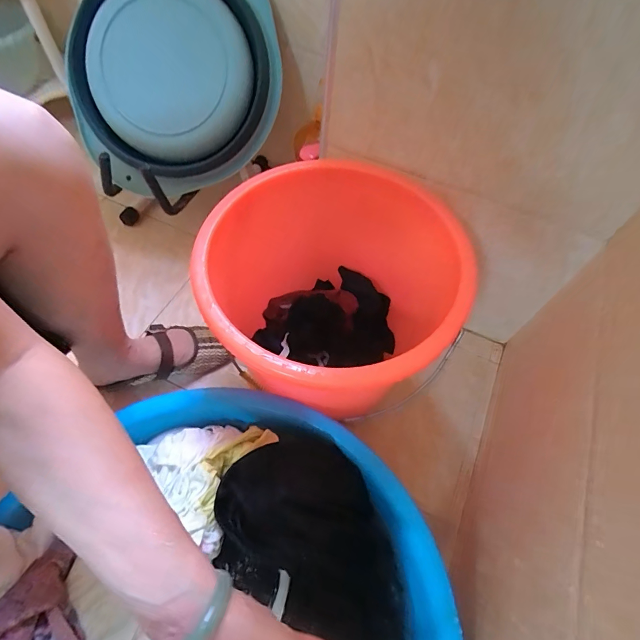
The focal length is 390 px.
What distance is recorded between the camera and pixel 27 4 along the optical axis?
76.4 cm

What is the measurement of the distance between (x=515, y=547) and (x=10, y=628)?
0.460 meters

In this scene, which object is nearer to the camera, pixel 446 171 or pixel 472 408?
pixel 446 171

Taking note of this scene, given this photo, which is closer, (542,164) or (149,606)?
(149,606)

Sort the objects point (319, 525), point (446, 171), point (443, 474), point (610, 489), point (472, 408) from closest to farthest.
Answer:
1. point (610, 489)
2. point (319, 525)
3. point (446, 171)
4. point (443, 474)
5. point (472, 408)

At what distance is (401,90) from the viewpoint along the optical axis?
0.481 m

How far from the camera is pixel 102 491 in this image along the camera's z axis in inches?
10.22

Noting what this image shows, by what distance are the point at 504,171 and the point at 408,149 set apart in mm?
129

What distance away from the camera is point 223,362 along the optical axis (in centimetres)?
66.3

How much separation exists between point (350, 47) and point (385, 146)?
0.417 ft

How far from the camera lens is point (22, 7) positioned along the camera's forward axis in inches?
30.26

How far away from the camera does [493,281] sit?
61.5 cm

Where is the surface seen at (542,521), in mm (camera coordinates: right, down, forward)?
(221, 200, 383)

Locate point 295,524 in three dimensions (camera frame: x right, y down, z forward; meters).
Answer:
(-0.025, 0.207, 0.392)

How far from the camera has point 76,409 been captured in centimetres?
27.5

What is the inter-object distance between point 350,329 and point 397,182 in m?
0.232

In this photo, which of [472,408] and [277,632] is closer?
[277,632]

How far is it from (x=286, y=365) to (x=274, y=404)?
137 millimetres

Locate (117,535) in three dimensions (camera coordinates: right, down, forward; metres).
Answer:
(-0.135, 0.143, 0.257)

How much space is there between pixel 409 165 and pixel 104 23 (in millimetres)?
553

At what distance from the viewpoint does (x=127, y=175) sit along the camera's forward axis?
706 mm

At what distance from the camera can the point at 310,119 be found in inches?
28.24

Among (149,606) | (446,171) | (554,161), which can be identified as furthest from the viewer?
(446,171)
